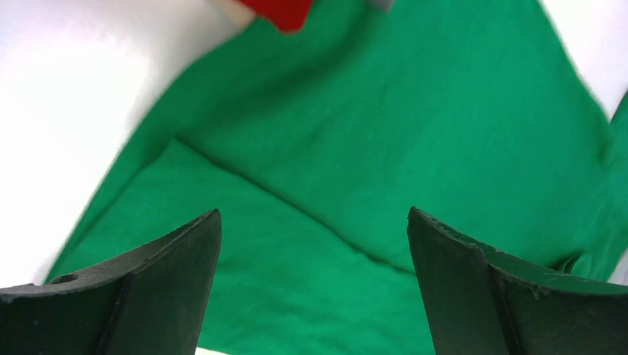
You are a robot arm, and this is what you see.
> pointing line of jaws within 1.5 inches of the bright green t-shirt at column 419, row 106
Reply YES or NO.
NO.
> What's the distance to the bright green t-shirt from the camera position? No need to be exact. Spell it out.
Nine inches.
